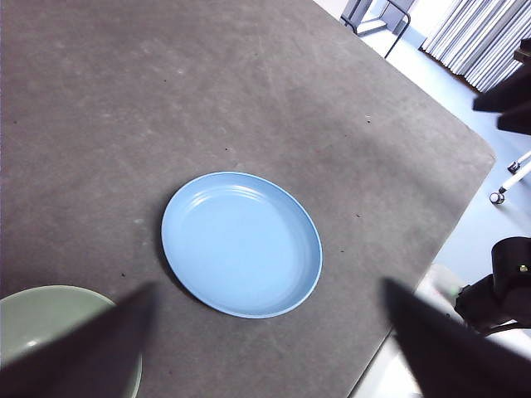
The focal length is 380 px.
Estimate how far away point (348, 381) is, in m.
0.42
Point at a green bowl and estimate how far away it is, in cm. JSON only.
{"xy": [37, 315], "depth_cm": 32.6}
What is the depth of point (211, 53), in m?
0.70
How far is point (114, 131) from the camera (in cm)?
50.9
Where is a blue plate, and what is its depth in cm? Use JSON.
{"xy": [242, 244], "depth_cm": 46.9}
